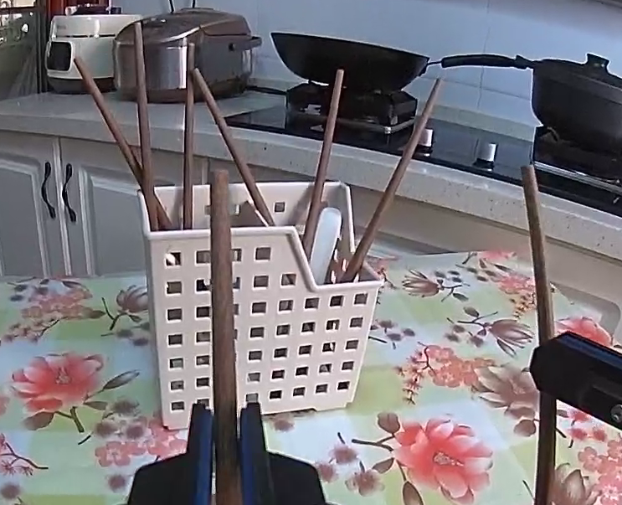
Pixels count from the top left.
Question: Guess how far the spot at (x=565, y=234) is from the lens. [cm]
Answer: Maybe 62.4 cm.

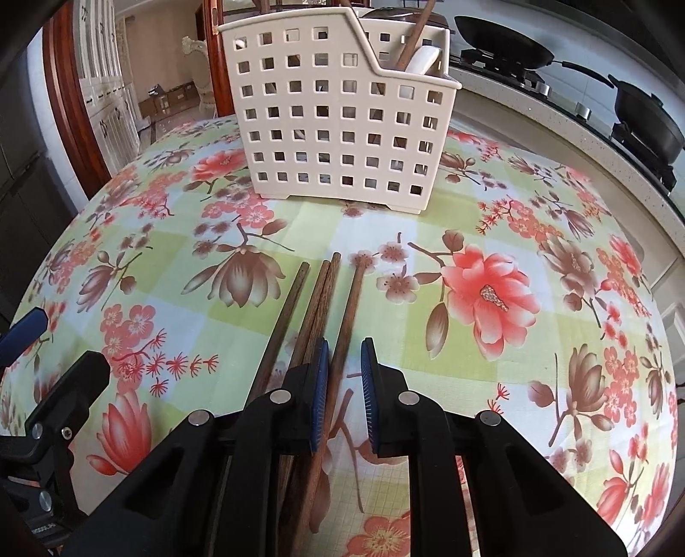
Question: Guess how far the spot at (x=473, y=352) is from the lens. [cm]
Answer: Maybe 13.3 cm.

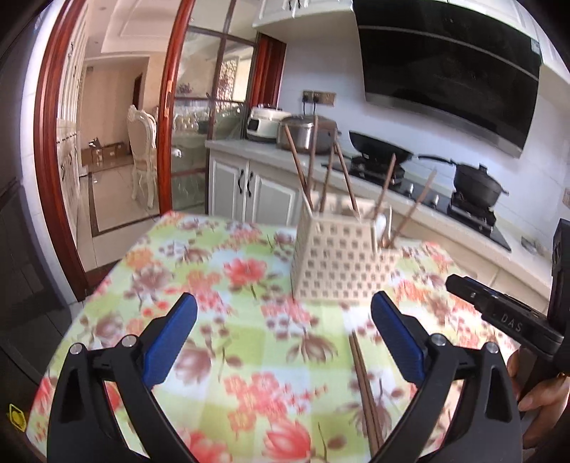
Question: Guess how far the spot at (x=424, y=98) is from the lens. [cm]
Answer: Maybe 75.4 cm.

